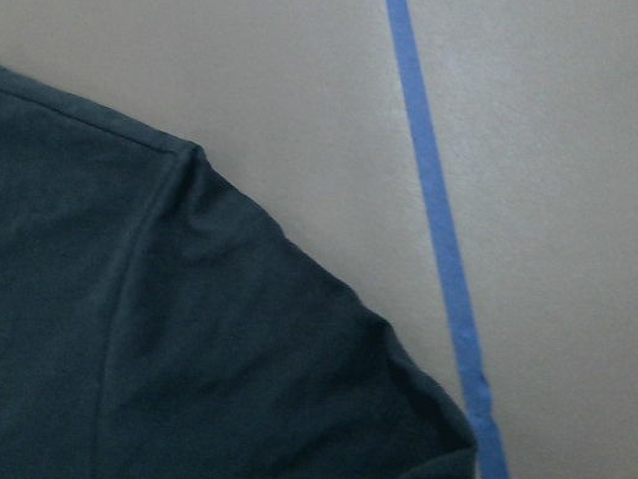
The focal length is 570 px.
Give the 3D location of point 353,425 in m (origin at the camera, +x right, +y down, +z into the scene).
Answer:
(0.013, 0.069, 0.214)

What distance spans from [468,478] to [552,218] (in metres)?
0.104

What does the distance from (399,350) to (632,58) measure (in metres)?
0.163

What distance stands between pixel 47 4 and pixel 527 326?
30.7 centimetres

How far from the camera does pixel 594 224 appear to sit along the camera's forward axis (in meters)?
0.223

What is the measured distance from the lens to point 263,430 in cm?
21.9

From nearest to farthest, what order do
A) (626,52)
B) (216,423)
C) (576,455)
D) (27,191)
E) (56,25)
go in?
(576,455) < (216,423) < (626,52) < (27,191) < (56,25)

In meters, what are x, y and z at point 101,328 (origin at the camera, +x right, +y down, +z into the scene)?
(-0.093, 0.038, 0.243)

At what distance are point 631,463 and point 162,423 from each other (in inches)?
6.71

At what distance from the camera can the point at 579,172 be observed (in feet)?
0.759

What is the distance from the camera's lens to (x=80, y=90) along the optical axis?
295 mm

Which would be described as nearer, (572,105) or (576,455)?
(576,455)

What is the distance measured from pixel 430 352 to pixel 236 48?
177mm

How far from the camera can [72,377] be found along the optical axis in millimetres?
238

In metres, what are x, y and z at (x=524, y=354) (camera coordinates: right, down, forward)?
(0.076, 0.043, 0.212)

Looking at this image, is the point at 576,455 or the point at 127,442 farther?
the point at 127,442

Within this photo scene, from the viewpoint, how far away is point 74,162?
0.276 meters

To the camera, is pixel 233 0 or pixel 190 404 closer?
pixel 190 404

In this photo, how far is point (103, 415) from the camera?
0.753ft

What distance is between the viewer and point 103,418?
229mm

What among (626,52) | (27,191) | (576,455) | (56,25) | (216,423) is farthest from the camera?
(56,25)

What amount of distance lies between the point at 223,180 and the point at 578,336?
16.0 centimetres

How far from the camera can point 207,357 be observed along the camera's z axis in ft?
0.762
